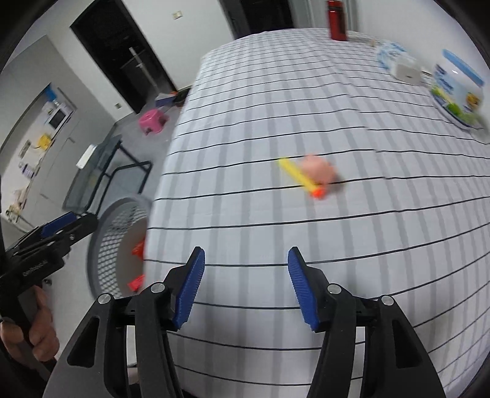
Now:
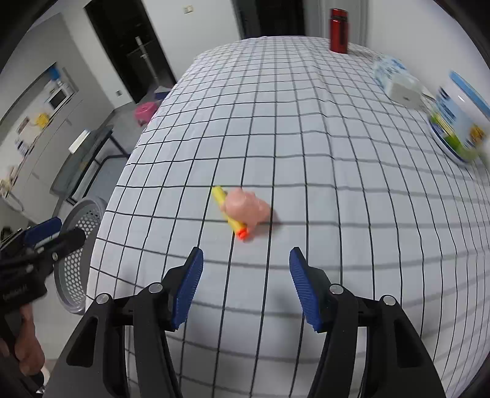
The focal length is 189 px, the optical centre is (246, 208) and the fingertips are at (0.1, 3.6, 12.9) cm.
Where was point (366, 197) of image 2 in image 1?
[400, 157]
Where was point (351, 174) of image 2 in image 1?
[383, 140]
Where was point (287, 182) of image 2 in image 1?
[338, 150]
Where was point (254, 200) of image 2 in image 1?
[324, 162]
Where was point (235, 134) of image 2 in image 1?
[278, 116]
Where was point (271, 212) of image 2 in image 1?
[333, 174]
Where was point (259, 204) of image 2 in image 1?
[328, 166]
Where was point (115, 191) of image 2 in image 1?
[165, 179]
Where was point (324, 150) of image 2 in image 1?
[358, 123]
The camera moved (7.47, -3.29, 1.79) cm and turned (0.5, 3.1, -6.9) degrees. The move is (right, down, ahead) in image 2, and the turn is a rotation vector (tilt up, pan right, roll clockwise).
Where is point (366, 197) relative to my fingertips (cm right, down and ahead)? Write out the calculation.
Match in image 1: (400, 157)
Lens distortion: too large to triangulate
Estimated depth ≈ 19.3 cm
Right of the camera ≈ 14.5 cm
Down from the camera ≈ -1.3 cm
From the fingertips = (right, down, depth) - fingertips = (14.5, -1.3, 19.3) - (0.1, 3.6, 12.9) = (14.4, -4.9, 6.4) cm
Is that point where the fingertips would close? no
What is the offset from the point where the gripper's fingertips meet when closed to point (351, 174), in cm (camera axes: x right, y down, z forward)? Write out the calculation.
Match in image 1: (383, 140)
Lens distortion: too large to triangulate
Estimated depth ≈ 21.1 cm
Right of the camera ≈ 13.4 cm
Down from the camera ≈ -4.4 cm
From the fingertips = (right, down, depth) - fingertips = (13.4, -4.4, 21.1) - (0.1, 3.6, 12.9) = (13.3, -8.0, 8.2) cm
Is that point where the fingertips would close? no
